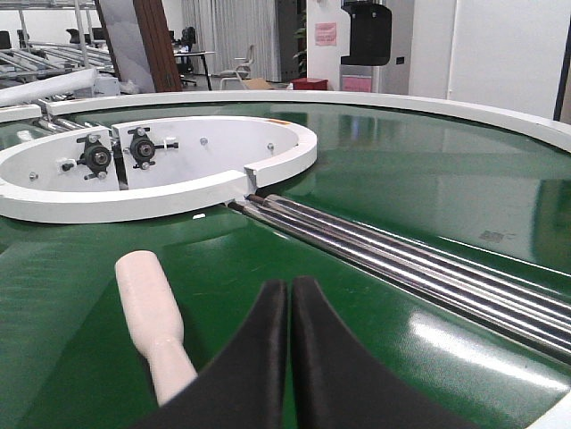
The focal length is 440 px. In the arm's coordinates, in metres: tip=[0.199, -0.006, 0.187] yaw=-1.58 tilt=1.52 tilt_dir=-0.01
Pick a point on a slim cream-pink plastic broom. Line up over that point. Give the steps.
Slim cream-pink plastic broom: pixel (147, 298)
Spot straight below the gripper: (287, 310)
Gap right in the image ≈ -0.109 m
Gap up in the image ≈ 0.186 m
Image right, in the arm's axes = (cos(yaw), sin(yaw)) = (cos(-1.58), sin(-1.58)) = (-0.009, -1.000)
Image up, in the arm's axes = (-sin(yaw), cos(yaw)) = (1.000, -0.009)
Move = gap right * image right + gap up * image up = -0.109 * (-0.009, -1.000) + 0.186 * (1.000, -0.009) = (0.187, 0.107) m
New position = tip + move = (0.199, -0.006) + (0.187, 0.107) = (0.386, 0.101) m
Length of the move = sqrt(0.187^2 + 0.107^2) = 0.215 m
Lined up before moving (within 0.02 m)? 0.215 >= 0.02, so no
